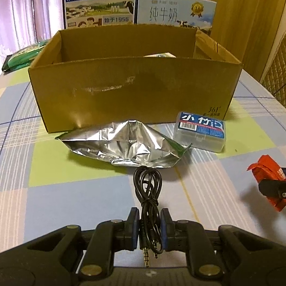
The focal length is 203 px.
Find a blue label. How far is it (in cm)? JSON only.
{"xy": [200, 131], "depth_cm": 31.0}
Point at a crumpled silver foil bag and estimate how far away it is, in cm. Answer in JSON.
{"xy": [125, 145], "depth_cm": 27.5}
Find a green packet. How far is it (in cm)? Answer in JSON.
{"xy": [23, 58], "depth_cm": 47.8}
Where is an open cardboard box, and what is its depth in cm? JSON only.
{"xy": [136, 82], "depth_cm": 28.4}
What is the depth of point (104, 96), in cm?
29.3
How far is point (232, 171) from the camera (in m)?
0.303
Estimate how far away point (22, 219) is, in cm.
22.0
